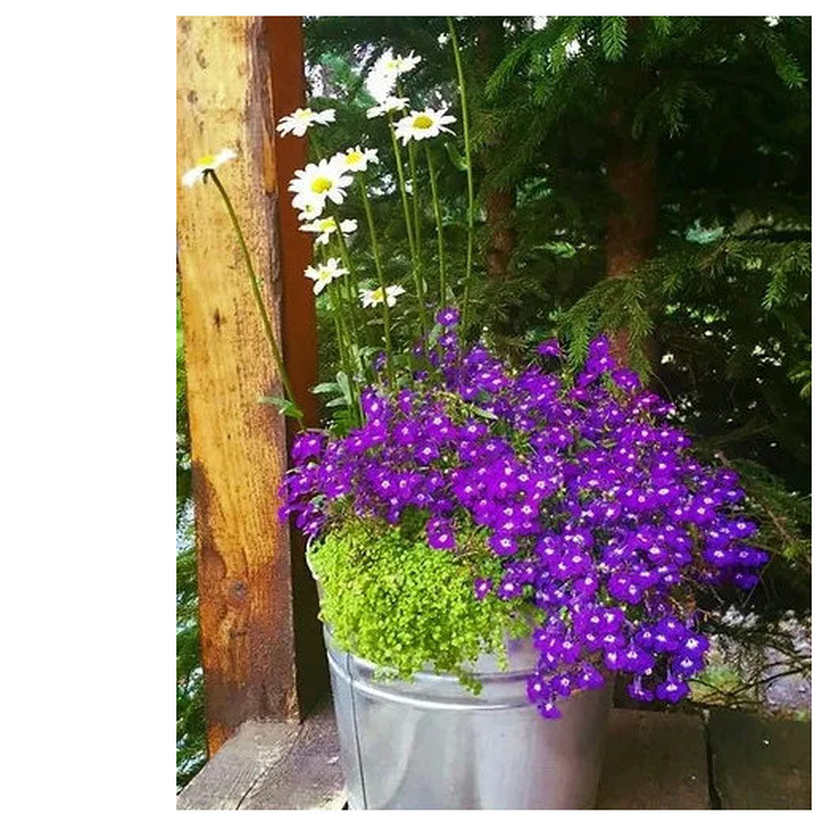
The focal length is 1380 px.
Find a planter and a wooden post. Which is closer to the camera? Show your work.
Planter: at (463, 739), depth ≈ 135.0 cm
Wooden post: at (237, 374), depth ≈ 155.6 cm
Comparison: 135.0 < 155.6
Closer to the camera: planter
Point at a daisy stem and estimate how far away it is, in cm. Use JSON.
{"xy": [467, 164], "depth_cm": 141.8}
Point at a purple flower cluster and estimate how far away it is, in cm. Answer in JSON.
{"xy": [547, 505], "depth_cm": 134.7}
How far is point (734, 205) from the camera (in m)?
1.75
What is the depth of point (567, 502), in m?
1.34
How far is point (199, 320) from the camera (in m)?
1.55
